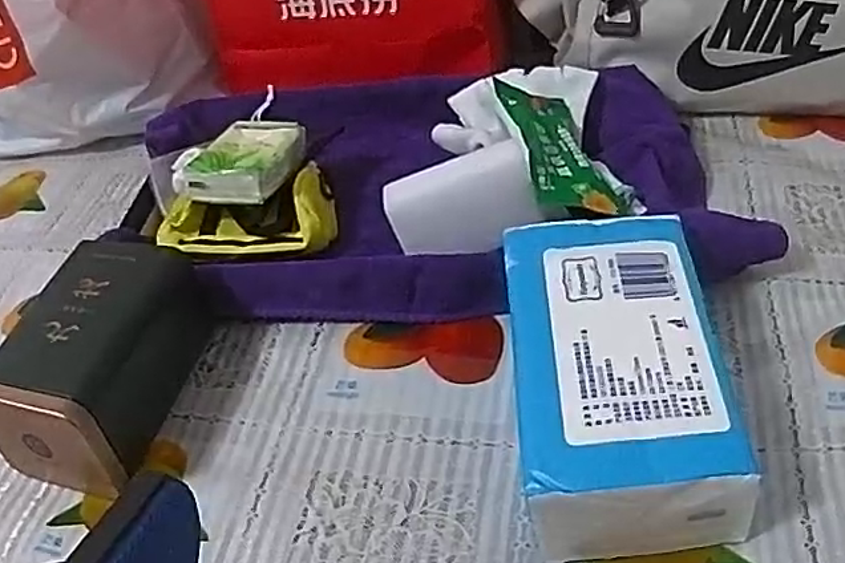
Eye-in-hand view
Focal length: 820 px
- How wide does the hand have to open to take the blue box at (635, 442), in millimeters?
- roughly 85 millimeters
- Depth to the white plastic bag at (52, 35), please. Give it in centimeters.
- roughly 50.7 centimeters
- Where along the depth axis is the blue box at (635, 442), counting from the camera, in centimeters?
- roughly 29.9 centimeters
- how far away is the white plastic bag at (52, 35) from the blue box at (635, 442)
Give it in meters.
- roughly 0.501 meters
